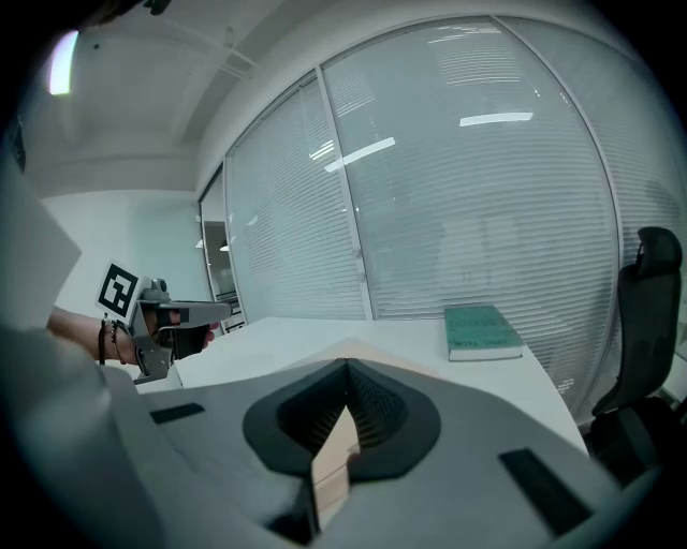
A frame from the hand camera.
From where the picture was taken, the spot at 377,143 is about 55 centimetres away.
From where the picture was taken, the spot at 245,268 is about 111 centimetres away.
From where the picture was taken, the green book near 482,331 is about 31 centimetres away.
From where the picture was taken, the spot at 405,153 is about 51 centimetres away.
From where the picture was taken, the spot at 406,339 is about 45 centimetres away.
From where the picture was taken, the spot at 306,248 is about 79 centimetres away.
